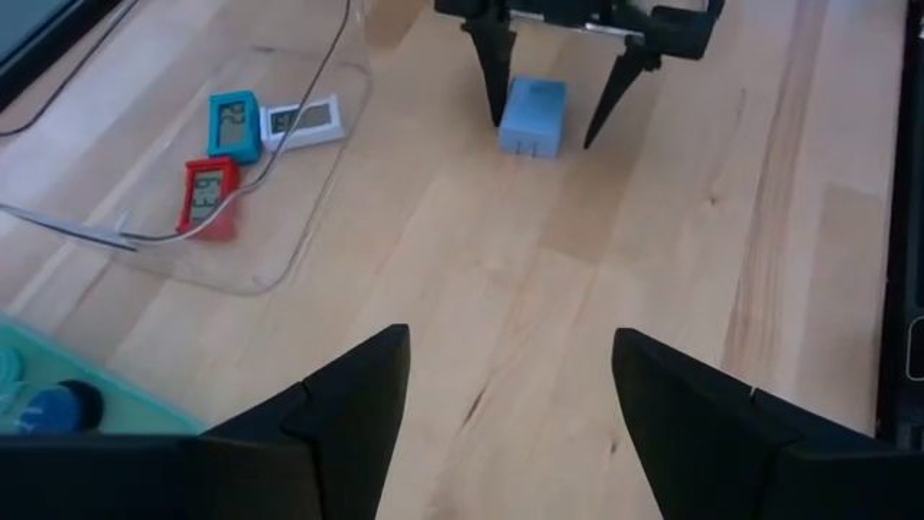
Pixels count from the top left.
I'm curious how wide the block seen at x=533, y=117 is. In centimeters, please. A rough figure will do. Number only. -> 5
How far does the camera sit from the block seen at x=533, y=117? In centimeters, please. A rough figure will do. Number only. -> 36
